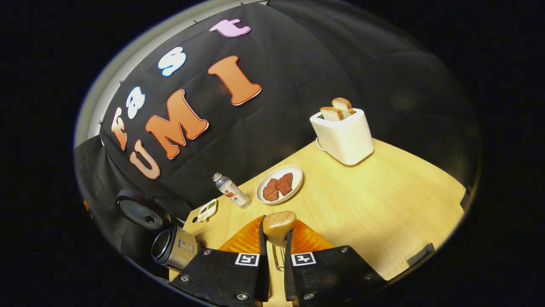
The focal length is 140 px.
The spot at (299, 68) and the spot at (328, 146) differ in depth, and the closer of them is the spot at (328, 146).
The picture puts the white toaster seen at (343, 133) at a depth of 311 mm.
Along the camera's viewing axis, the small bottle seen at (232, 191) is 478 mm out.
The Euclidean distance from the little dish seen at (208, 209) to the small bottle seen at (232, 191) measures 313 mm.
